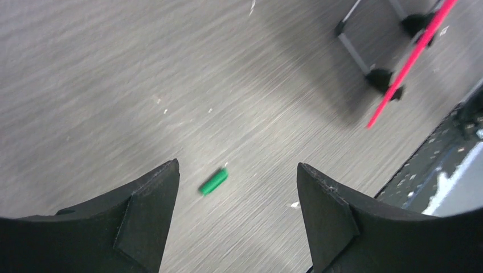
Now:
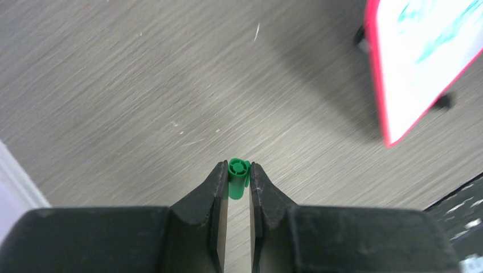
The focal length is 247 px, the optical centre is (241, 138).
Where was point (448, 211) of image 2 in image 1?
[397, 187]
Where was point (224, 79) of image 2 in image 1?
[219, 51]
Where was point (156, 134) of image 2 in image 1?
[129, 111]
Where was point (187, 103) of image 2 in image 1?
[174, 74]
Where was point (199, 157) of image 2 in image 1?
[187, 142]
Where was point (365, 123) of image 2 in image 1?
[343, 110]
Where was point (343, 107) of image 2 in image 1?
[327, 93]
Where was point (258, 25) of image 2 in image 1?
[253, 0]
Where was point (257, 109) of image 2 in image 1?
[252, 88]
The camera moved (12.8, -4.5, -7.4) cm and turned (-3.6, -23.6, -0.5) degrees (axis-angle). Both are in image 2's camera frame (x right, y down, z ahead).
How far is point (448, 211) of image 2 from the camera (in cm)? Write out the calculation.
In image 1: (397, 187)
Lens distortion: small
With the camera's turn undone = (397, 187) rotated by (3.6, 23.6, 0.5) degrees = (600, 194)
Disparity in x = 600 - 448 = 152 px
Pixels from centre = 600 - 241 = 359 px
Depth = (focal length × move right - pixels from centre × move ahead) / disparity = (247 × 12.8 - 359 × (-7.4)) / 152 = (3161.6 - (-2656.6)) / 152 = 5818.2 / 152 = 38.3 cm
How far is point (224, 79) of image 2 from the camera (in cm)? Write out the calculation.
In image 1: (219, 51)
Lens distortion: small
With the camera's turn undone = (219, 51) rotated by (3.6, 23.6, 0.5) degrees = (325, 28)
Disparity in x = 325 - 224 = 101 px
Pixels from centre = 325 - 241 = 84 px
Depth = (focal length × move right - pixels from centre × move ahead) / disparity = (247 × 12.8 - 84 × (-7.4)) / 101 = (3161.6 - (-621.6)) / 101 = 3783.2 / 101 = 37.5 cm
